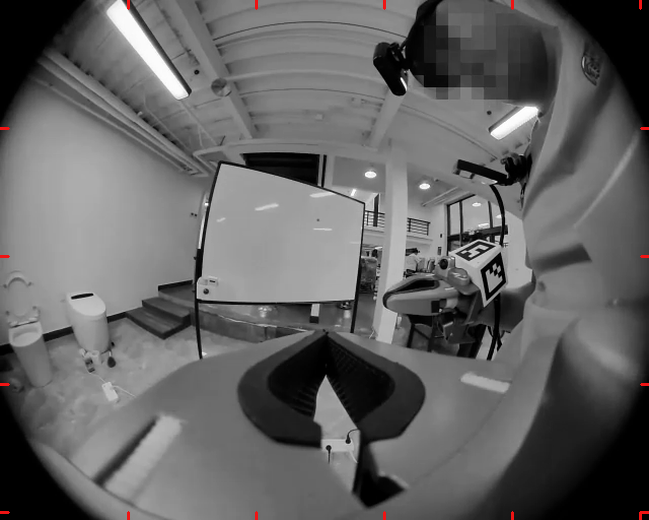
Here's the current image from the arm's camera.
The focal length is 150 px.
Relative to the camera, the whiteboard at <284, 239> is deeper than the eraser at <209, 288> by 29.7 centimeters.
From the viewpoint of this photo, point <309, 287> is 111.1 centimeters away.
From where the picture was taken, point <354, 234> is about 129.3 centimeters away.
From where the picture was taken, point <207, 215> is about 76.9 centimeters away.
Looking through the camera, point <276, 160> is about 223.4 centimeters away.
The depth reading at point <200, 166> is 205.5 centimeters.
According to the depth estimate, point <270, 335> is 171.6 centimeters from the camera.
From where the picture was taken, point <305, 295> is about 109.7 centimeters away.
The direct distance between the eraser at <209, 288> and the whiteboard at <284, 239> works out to 54.8 centimeters.
